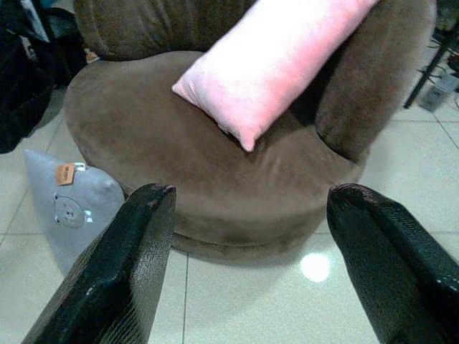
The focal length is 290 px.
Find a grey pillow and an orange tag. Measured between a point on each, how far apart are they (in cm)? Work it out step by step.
Grey pillow: pixel (74, 211), depth ≈ 55.9 cm
Orange tag: pixel (64, 171), depth ≈ 57.3 cm
Offset in the image plane ≈ 8.1 cm
Depth offset = 57.3 - 55.9 = 1.4 cm
Total distance = sqrt(offset in the image plane^2 + depth offset^2) = sqrt(8.1^2 + 1.4^2) = 8.2 cm
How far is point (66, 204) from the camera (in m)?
0.56
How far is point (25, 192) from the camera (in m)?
0.98
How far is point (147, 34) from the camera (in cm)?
82.7
